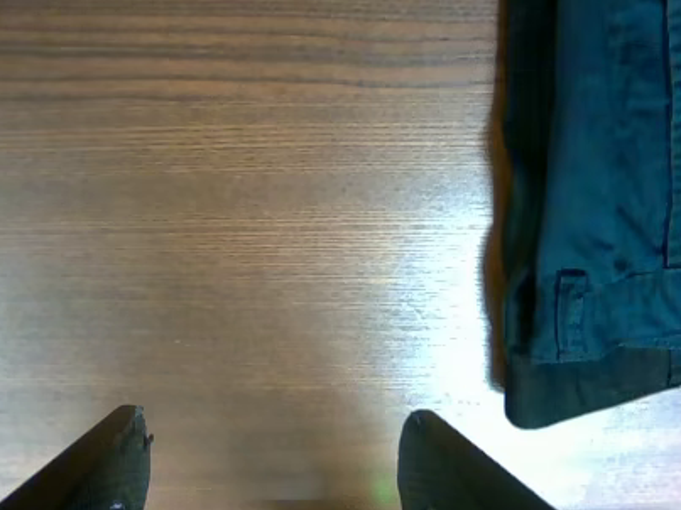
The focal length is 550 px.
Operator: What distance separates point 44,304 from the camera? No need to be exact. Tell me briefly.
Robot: Looks like 11in.
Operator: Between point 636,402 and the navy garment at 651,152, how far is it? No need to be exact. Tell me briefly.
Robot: My estimate is 7in.
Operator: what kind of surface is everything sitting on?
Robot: it's a brown wood-grain surface with a bit of a shine.
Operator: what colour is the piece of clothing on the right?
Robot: dark teal blue
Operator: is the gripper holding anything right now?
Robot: no, nothing between the fingers
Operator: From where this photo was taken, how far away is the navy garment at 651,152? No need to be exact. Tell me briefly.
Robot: Roughly 10in.
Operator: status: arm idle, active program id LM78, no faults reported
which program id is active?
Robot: the active program id is LM78.
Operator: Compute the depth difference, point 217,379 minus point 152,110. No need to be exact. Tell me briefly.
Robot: Point 217,379 is 3in farther back.
